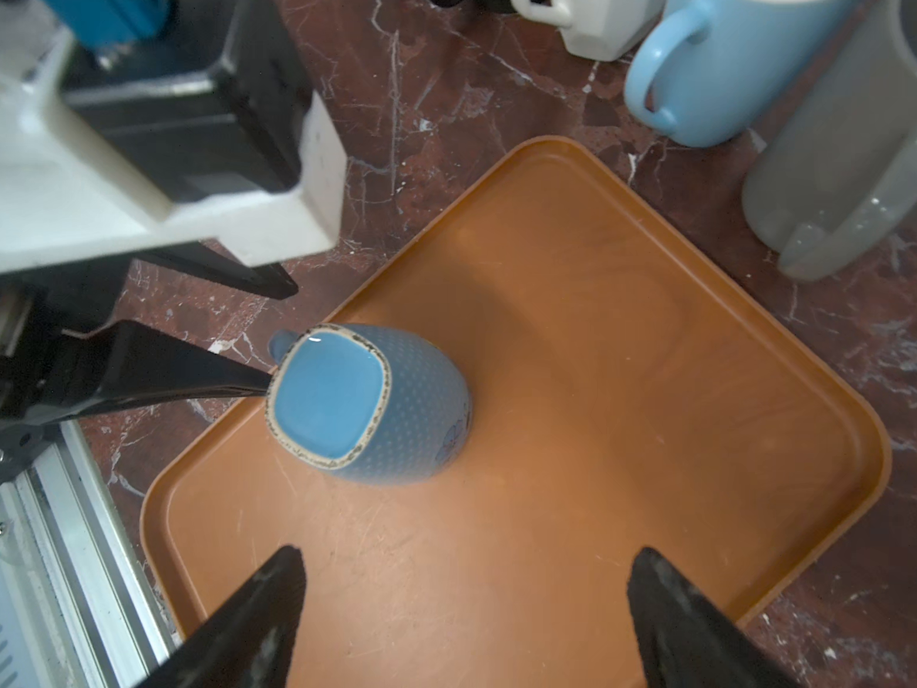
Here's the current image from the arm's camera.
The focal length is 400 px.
Q1. Knock the blue flowered mug into the handle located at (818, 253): which way does the handle go on camera, left or right?
A1. right

Q2. Sliding the camera sideways to get the handle out of the shot quickest, which way should it move, left or right?
A2. left

